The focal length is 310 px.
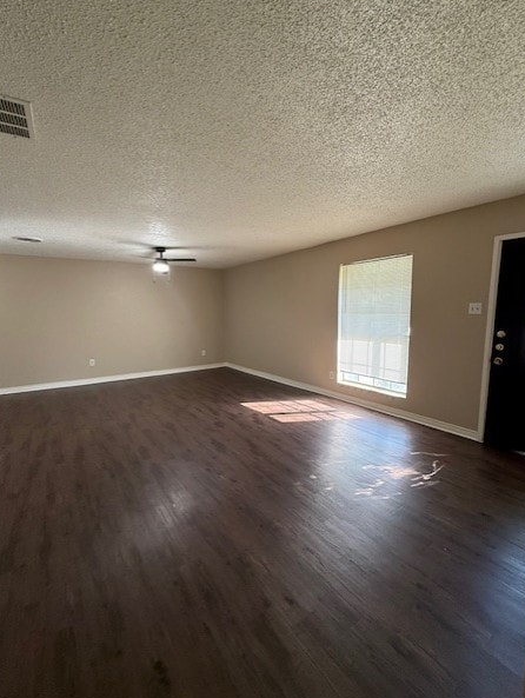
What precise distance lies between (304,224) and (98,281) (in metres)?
4.40

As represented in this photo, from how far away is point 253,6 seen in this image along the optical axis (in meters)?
1.10

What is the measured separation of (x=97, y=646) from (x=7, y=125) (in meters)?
2.71

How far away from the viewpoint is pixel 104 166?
7.42 feet

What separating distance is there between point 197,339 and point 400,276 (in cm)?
485

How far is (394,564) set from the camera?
1751 millimetres

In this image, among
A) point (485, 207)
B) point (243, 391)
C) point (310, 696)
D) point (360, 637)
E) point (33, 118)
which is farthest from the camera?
point (243, 391)

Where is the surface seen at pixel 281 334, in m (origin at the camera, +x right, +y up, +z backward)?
(0.37, 0.28, -6.06)

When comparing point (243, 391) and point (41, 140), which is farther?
point (243, 391)

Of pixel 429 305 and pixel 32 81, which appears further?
pixel 429 305

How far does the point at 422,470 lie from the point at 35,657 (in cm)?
283

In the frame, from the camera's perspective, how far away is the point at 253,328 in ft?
22.4

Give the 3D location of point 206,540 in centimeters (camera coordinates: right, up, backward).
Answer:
(-35, -119, -190)

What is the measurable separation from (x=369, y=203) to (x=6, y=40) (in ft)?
9.50

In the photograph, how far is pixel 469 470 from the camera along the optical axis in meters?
2.79

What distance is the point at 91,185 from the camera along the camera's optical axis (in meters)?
2.59

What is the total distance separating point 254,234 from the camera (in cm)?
430

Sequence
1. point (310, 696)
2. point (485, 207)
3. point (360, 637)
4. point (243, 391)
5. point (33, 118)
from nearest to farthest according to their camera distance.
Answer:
point (310, 696) → point (360, 637) → point (33, 118) → point (485, 207) → point (243, 391)

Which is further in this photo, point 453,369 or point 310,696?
point 453,369

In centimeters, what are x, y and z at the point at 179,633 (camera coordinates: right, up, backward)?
(-37, -125, -135)

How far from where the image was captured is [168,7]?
1.09 meters

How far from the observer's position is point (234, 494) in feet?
7.82

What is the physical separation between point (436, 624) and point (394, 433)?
2.31 metres
